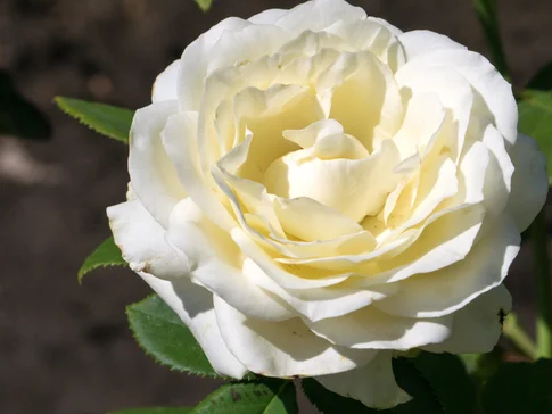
Query: Exceeds 19 cm in width: the rose bloom? Return JSON.
Result: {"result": false}
Query: Where along the depth axis is the white petal seen at (282, 346), counting from the camera? (Unit: centimeters) Return JSON.
Result: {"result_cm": 30}
Query: From where this photo was taken, how far away is the rose bloom? (Unit: centimeters) Return JSON.
Result: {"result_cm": 30}
